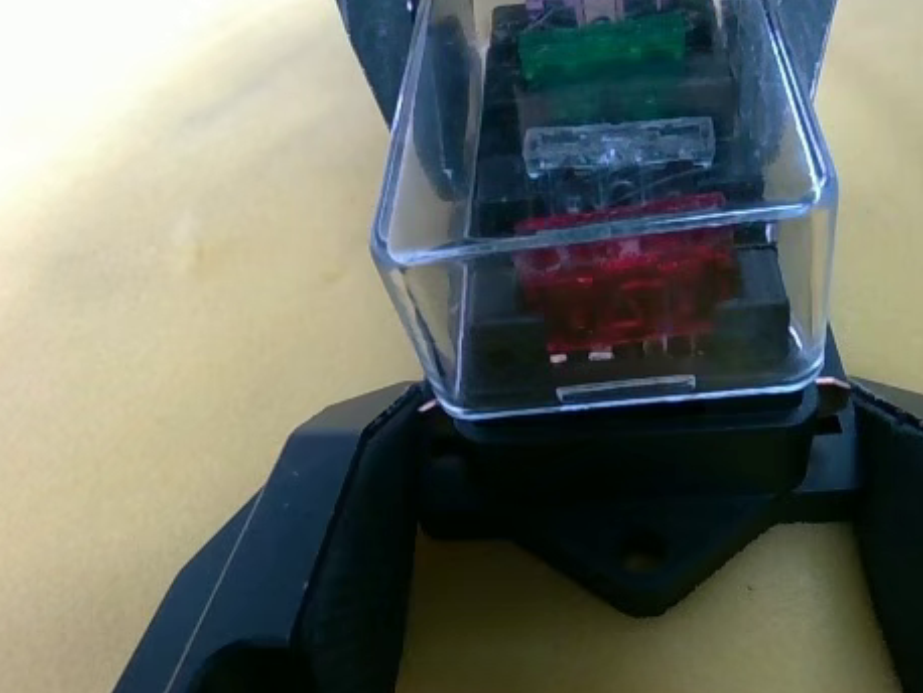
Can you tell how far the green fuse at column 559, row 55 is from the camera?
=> About 4.0 inches from the camera.
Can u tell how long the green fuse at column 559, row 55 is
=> It comes to about 0.8 inches.
